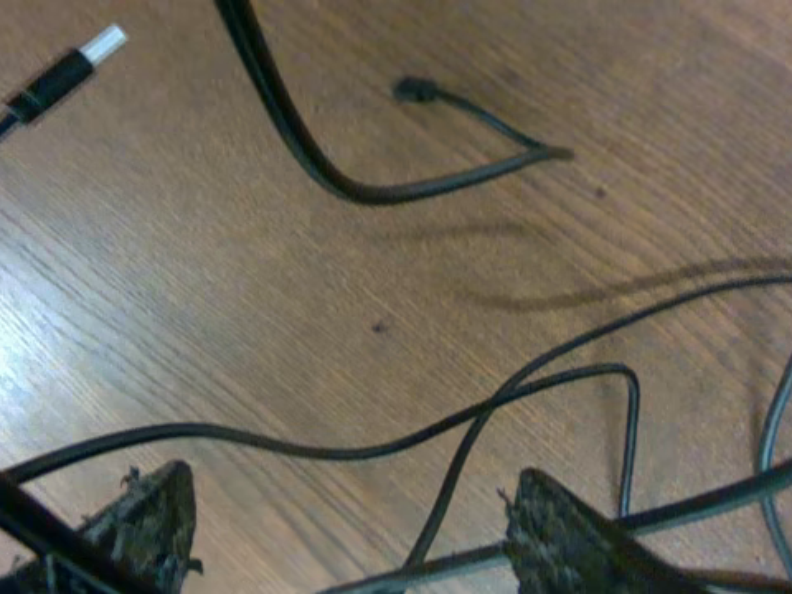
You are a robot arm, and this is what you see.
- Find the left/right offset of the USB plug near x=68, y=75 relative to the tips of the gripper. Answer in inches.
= left: 5.5
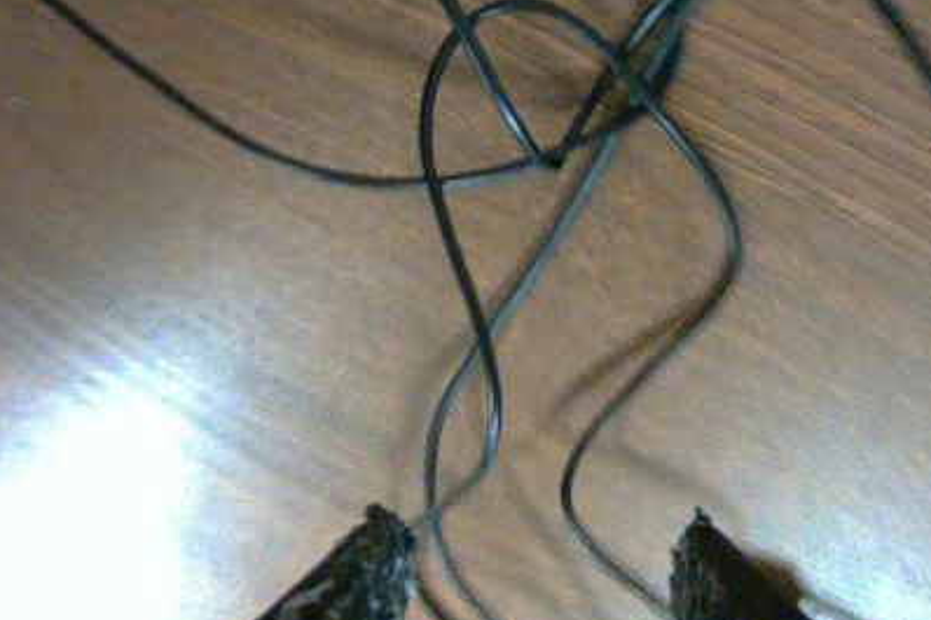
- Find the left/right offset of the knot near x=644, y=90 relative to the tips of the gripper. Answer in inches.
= right: 1.0
